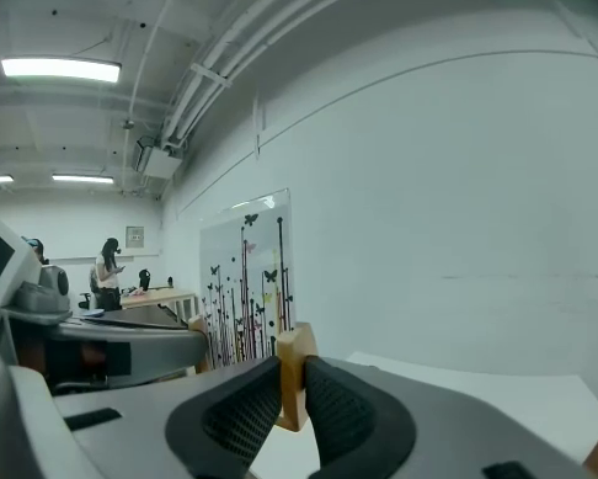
How much distance lies between the spot at pixel column 281, row 153 and the spot at pixel column 212, row 184, point to point in metres?
1.2 meters
How far does the spot at pixel column 399, row 363 lie from the point of view of this shot in metres?
0.6 meters
Ranking the spot at pixel column 281, row 153 and the spot at pixel column 140, row 163 by distance from the camera, which comes out farther?
the spot at pixel column 140, row 163
Compare the spot at pixel column 362, row 161 with the spot at pixel column 182, row 293: which one is closer to the camera?
the spot at pixel column 362, row 161
Taking depth into account, what's the distance between the spot at pixel column 182, row 293 and the spot at pixel column 362, row 161 in metres?
2.8 meters
How do the spot at pixel column 212, row 184 and the spot at pixel column 177, row 239 compare, which is closer to the camera?
the spot at pixel column 212, row 184
I'd like to know the distance between the spot at pixel column 140, row 163 and the spot at pixel column 177, row 239. Answer in metres.
1.5 meters
